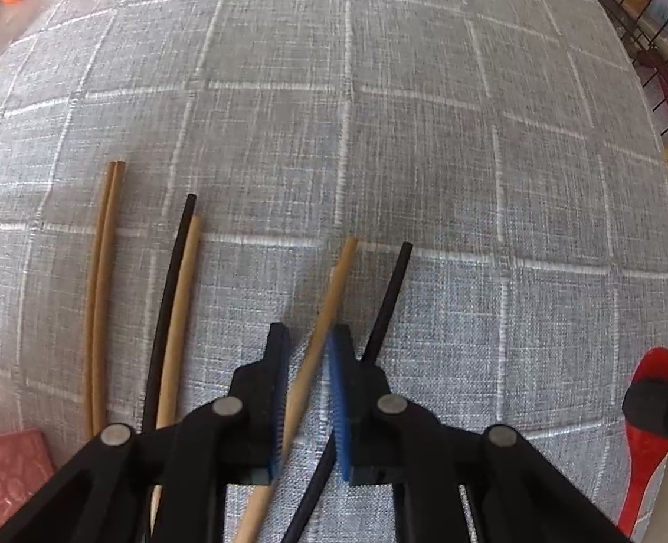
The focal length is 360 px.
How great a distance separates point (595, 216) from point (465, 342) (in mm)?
96

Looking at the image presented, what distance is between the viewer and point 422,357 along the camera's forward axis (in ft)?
0.423

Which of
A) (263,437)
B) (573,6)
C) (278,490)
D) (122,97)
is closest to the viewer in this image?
(263,437)

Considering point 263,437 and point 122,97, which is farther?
point 122,97

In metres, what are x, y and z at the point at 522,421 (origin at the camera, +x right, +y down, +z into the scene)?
(0.078, 0.063, 0.126)

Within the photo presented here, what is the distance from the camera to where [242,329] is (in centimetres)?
12.6

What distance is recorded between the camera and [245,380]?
91mm

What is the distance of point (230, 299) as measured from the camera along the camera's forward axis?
0.128m

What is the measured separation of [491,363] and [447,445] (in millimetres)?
73

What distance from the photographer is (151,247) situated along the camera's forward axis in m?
0.129

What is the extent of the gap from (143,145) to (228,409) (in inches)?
4.71

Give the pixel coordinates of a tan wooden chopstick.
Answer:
[324, 323]

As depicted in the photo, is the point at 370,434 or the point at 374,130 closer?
the point at 370,434

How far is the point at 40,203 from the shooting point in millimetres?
128

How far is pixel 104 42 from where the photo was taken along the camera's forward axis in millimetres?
144

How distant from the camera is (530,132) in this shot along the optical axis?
0.486 feet

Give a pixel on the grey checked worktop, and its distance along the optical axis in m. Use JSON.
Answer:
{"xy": [383, 122], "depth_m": 0.143}

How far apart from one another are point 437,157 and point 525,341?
8.4 centimetres

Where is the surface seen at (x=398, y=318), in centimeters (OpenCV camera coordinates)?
(2.4, 1.7, 13.1)
